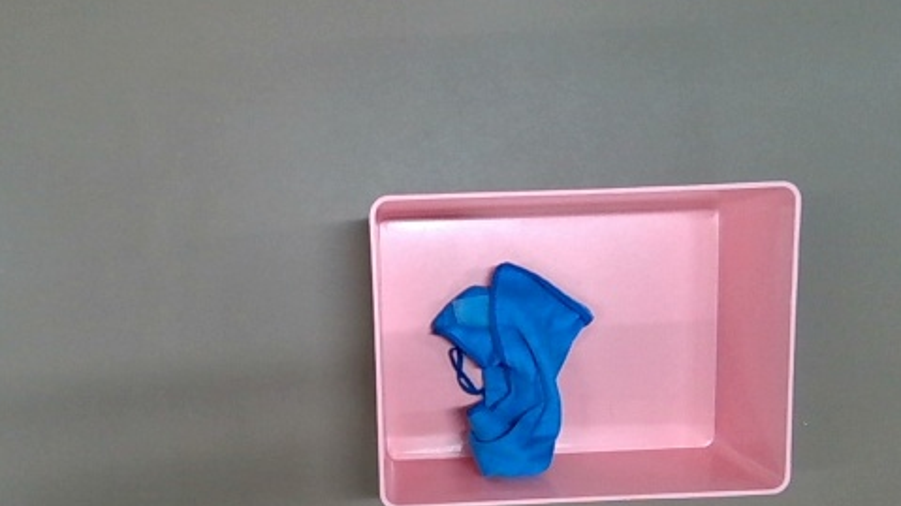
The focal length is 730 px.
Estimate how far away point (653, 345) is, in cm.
64.7
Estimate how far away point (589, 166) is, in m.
0.627
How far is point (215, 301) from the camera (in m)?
0.645
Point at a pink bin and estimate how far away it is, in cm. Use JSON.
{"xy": [678, 377], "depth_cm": 65.1}
